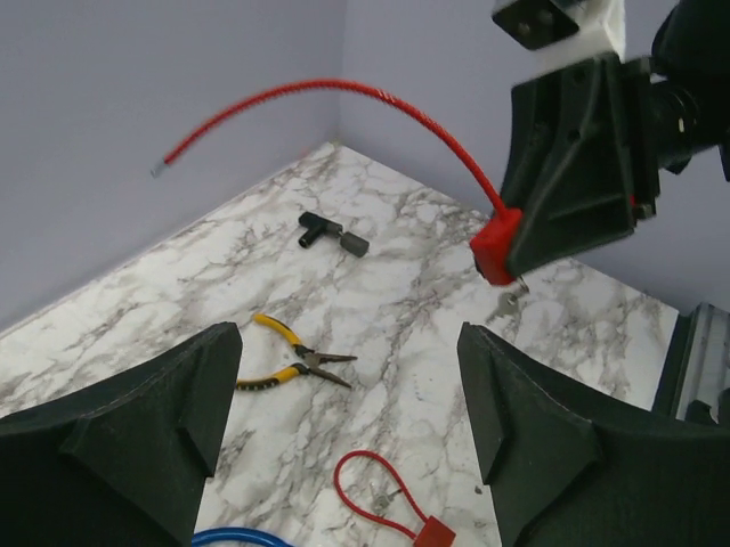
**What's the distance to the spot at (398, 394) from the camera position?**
That's 21.9 inches.

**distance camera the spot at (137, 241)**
It's roughly 26.3 inches from the lens.

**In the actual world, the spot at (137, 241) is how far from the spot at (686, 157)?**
The distance is about 26.5 inches.

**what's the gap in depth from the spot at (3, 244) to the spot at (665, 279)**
My estimate is 8.5 inches.

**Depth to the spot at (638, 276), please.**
29.4 inches from the camera.

